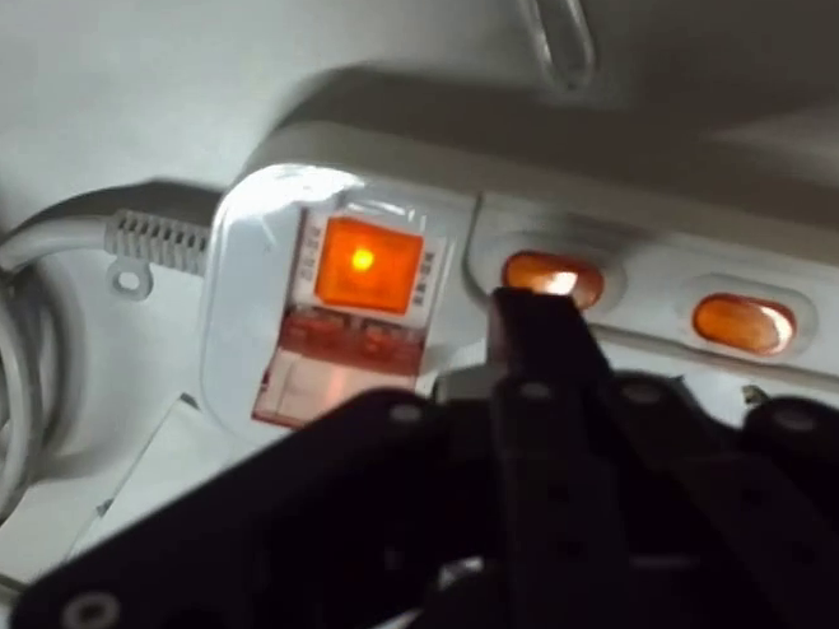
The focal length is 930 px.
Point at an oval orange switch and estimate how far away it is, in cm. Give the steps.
Position in the image: (746, 324)
Edges: (694, 310), (793, 335)
Apparent span = √((793 − 694)² + (335 − 310)²) = 102 px
True span ≈ 2.2 cm
Depth = focal length × true span ÷ apparent span = 930 × 2.2 ÷ 102 = 20.1 cm
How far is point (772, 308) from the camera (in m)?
0.200
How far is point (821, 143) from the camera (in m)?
0.222
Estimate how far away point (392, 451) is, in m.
0.113
